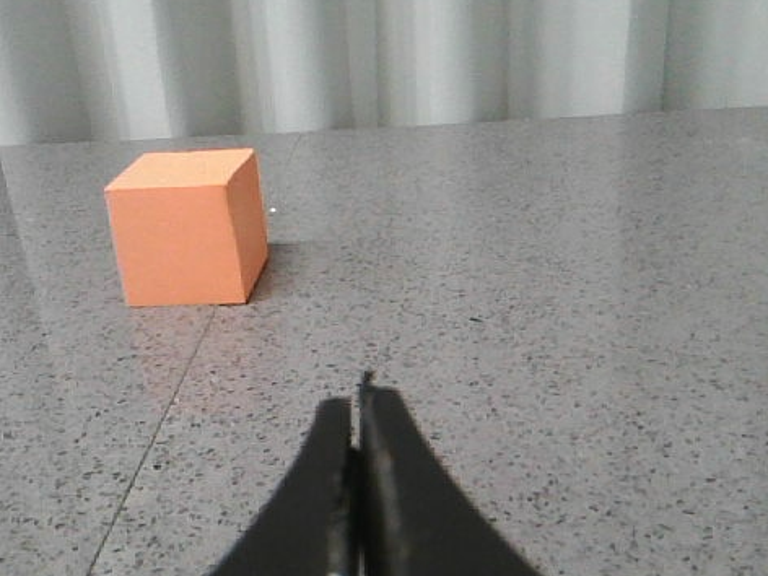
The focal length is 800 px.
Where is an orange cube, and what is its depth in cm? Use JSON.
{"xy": [186, 226], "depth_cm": 38.0}
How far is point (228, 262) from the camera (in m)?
0.385
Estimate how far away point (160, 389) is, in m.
0.323
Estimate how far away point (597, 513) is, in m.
0.242
